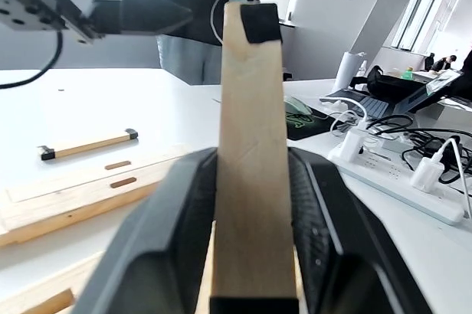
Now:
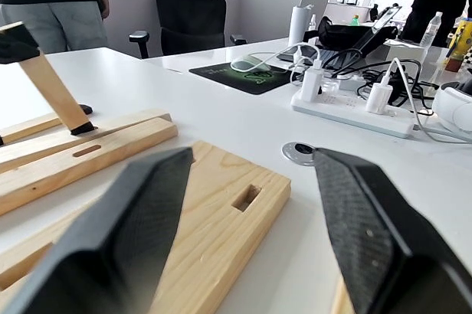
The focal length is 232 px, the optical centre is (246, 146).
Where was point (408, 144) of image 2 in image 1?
[455, 233]
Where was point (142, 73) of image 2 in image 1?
[189, 101]
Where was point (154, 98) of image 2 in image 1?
[195, 130]
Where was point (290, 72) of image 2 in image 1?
[331, 119]
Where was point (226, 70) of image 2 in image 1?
hidden
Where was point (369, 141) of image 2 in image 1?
[410, 221]
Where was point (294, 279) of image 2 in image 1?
out of view
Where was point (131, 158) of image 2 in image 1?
hidden
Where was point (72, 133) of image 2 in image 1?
moved
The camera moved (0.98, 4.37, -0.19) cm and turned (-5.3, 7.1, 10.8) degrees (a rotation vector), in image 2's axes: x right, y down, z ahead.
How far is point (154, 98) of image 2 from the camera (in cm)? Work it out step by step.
In image 1: (195, 130)
Lens distortion: small
With the camera's turn undone = (195, 130) rotated by (5.3, -7.1, -10.8) degrees = (159, 120)
Parallax in y = 120 - 98 = 22 px
Pixels from centre = 120 - 146 = -26 px
Depth = (focal length · move down - pixels from centre · move ahead) / parallax = (232 · 4.37 - (-26) · (-0.19)) / 22 = (1013.84 - 4.94) / 22 = 1008.9 / 22 = 45.9 cm
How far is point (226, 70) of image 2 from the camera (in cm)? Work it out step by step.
In image 1: hidden, so can't triangulate
Depth by eye ≈ 68.9 cm
